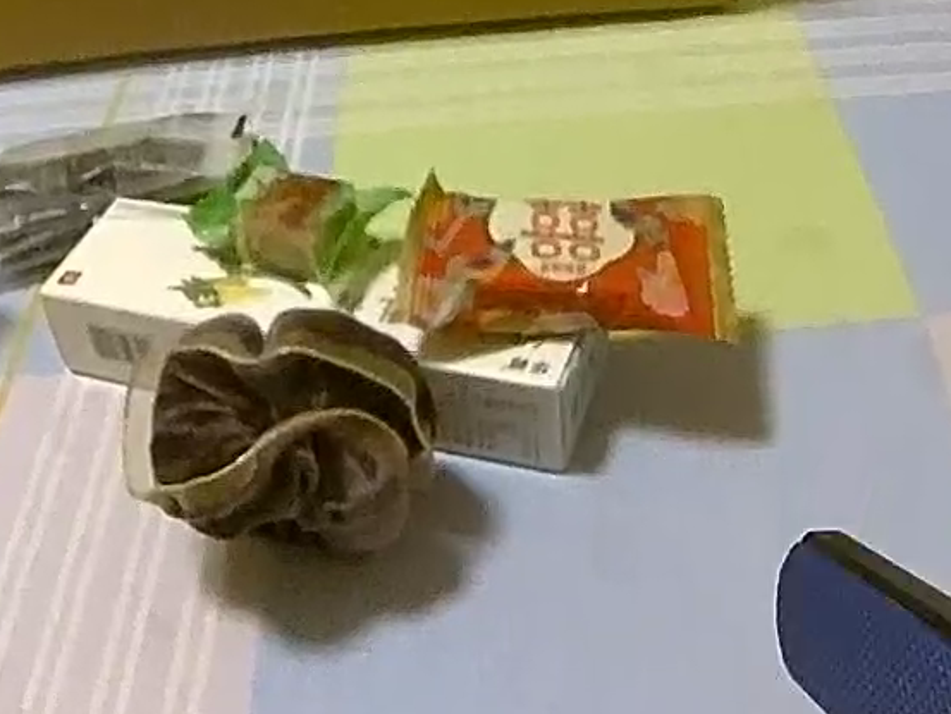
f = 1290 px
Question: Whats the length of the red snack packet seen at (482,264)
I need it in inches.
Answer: 2.7

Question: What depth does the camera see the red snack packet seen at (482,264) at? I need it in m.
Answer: 0.259

